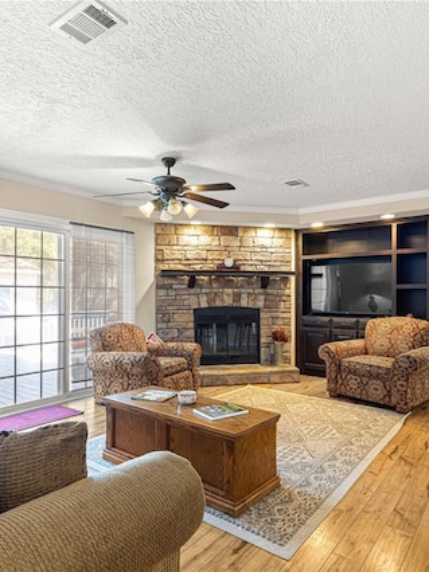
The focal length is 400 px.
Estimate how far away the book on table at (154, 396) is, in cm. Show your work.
Opposite edges: (131, 395), (176, 396)
Physical span ≈ 34.0 cm
Apparent span = sqrt((176 - 131)^2 + (396 - 395)^2) = 45 px
Depth = focal length * physical span / apparent span = 400 * 34.0 / 45 = 302.2 cm
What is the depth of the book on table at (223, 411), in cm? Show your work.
Opposite edges: (196, 415), (244, 407)
Physical span ≈ 31.6 cm
Apparent span = sqrt((244 - 196)^2 + (415 - 407)^2) = 49 px
Depth = focal length * physical span / apparent span = 400 * 31.6 / 49 = 258.0 cm
